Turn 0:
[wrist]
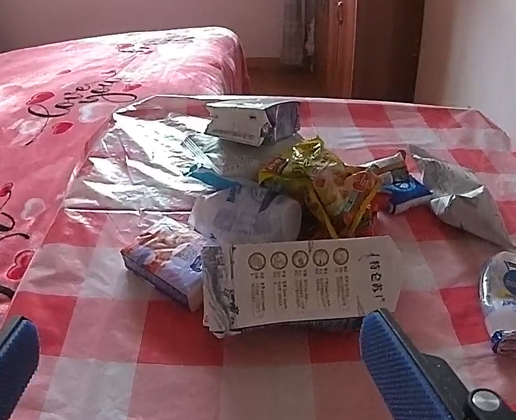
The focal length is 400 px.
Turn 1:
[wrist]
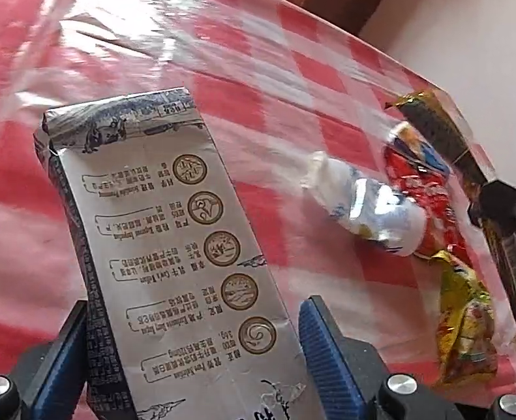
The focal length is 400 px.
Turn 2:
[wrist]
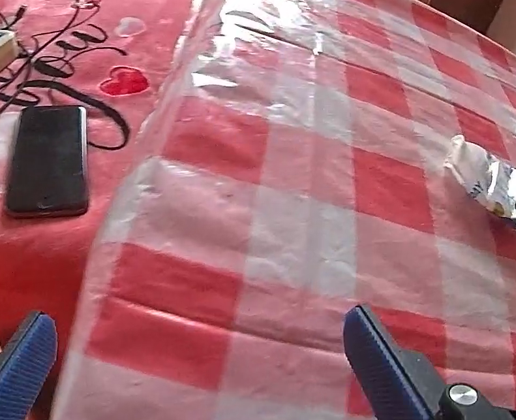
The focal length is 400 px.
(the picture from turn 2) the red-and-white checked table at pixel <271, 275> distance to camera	18.6 centimetres.
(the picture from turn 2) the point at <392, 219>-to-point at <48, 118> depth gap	10.2 centimetres.
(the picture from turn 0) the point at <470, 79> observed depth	118.1 centimetres.
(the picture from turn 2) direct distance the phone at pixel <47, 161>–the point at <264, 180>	19.4 centimetres.
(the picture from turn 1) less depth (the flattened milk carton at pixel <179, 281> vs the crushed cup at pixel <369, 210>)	The flattened milk carton.
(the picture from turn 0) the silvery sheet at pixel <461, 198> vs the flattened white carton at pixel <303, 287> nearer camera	The flattened white carton.
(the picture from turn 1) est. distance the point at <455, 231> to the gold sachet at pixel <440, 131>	16.5 centimetres.
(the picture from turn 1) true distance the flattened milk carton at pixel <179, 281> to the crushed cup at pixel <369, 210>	18.5 centimetres.
